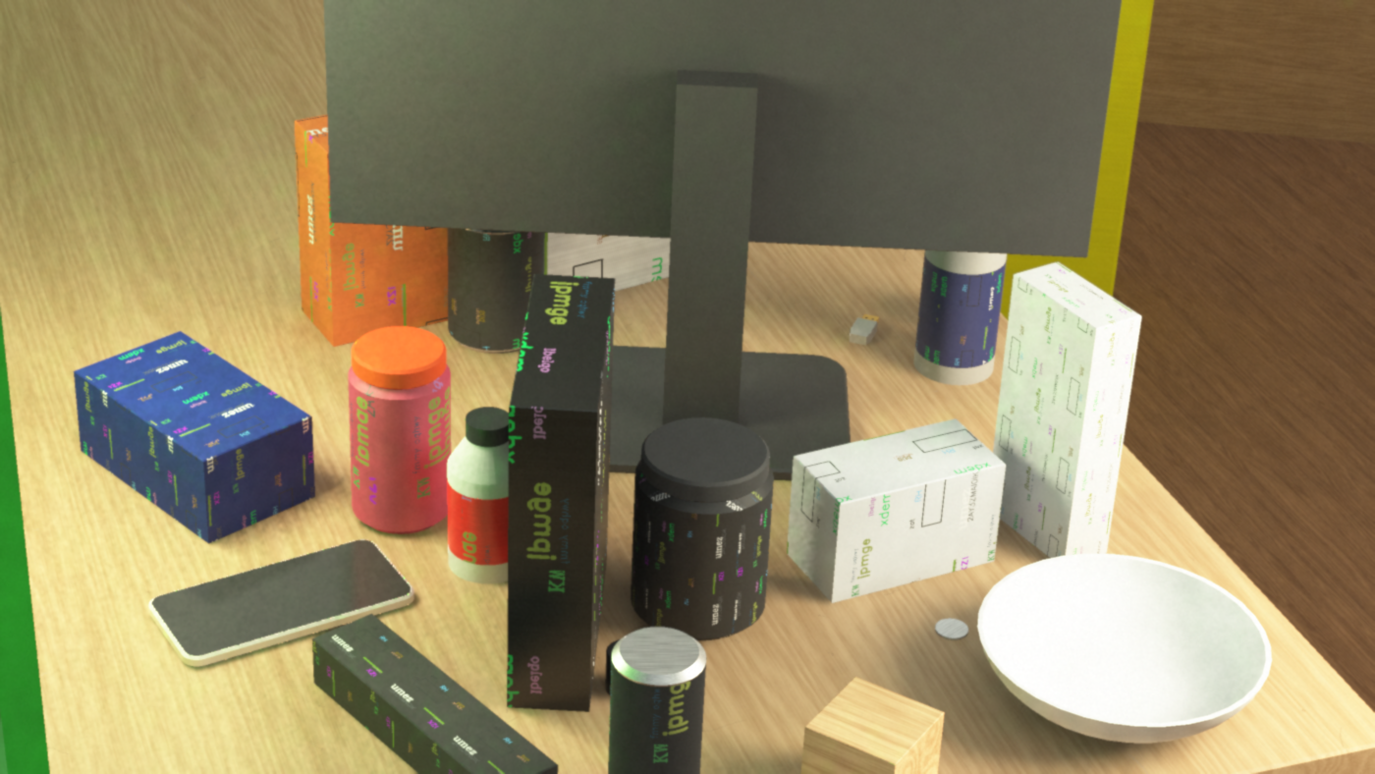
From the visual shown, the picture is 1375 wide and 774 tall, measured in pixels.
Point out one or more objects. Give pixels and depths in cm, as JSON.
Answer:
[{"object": "bottle", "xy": [479, 498], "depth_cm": 170.4}, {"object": "coin", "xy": [952, 629], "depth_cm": 171.2}]

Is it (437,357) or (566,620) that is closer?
(566,620)

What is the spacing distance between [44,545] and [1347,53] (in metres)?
2.957

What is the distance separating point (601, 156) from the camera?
1.824 metres

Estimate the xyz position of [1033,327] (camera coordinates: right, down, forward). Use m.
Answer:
(0.231, -0.040, 1.743)

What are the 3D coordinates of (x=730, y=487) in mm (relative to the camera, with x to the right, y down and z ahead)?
(27, 63, 1633)

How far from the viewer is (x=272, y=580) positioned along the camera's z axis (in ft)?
5.632

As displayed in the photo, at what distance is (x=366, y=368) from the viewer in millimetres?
1722

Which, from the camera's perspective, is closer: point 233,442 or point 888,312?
point 233,442

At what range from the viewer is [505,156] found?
182.6 cm

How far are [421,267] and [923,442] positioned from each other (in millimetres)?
457

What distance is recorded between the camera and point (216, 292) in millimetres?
2069

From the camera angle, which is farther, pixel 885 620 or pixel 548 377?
pixel 885 620

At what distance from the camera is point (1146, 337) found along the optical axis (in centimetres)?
369.4

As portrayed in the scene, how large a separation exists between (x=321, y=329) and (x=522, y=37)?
0.349m

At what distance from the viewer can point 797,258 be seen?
2158 mm

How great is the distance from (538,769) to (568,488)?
6.49 inches

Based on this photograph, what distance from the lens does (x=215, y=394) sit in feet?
5.919
